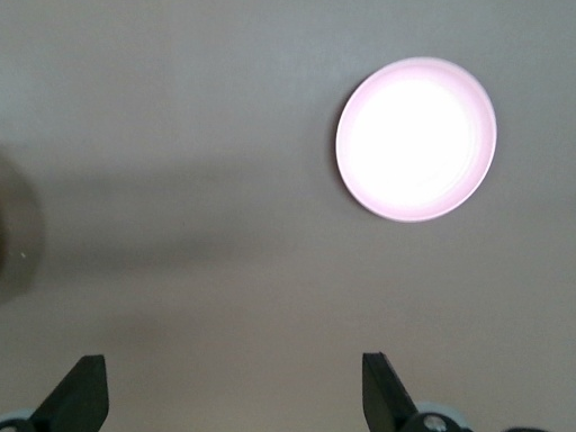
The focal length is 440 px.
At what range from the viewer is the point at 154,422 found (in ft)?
2.08

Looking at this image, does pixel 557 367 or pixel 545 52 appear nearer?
pixel 545 52

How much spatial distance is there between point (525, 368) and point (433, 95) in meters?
0.42

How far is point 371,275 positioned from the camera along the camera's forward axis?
603mm

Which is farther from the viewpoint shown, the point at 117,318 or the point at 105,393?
the point at 117,318

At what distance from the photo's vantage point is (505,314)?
0.63 metres

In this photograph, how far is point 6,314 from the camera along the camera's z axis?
583mm

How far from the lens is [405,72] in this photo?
536mm

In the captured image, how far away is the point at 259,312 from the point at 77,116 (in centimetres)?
35.2

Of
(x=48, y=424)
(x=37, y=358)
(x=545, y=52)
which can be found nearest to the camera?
(x=48, y=424)

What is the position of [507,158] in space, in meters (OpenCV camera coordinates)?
(0.285, -0.076, 0.578)

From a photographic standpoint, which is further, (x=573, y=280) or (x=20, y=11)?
(x=573, y=280)

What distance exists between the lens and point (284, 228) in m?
0.58

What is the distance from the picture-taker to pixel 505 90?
0.56m

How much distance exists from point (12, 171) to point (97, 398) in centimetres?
51.1

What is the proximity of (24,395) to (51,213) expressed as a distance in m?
0.28

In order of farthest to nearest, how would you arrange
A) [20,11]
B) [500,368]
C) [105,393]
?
1. [500,368]
2. [20,11]
3. [105,393]

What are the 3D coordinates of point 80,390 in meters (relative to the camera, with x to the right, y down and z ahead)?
(-0.061, 0.051, 0.125)

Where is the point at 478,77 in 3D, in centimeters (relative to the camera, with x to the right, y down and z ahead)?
(23.8, -17.5, 55.2)

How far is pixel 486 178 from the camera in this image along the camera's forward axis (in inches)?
22.91

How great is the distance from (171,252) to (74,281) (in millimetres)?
141

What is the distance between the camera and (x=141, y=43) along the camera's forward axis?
1.694ft

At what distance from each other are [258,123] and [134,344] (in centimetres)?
35.3
